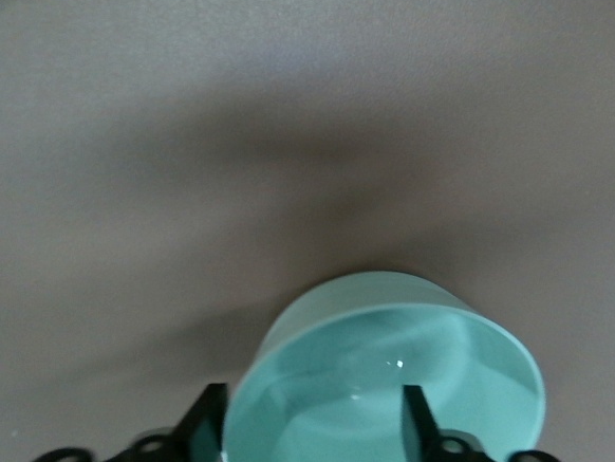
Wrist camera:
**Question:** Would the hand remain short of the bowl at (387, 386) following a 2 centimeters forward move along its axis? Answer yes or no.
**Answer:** Yes

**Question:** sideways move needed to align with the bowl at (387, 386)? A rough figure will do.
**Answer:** Right: 3 centimeters

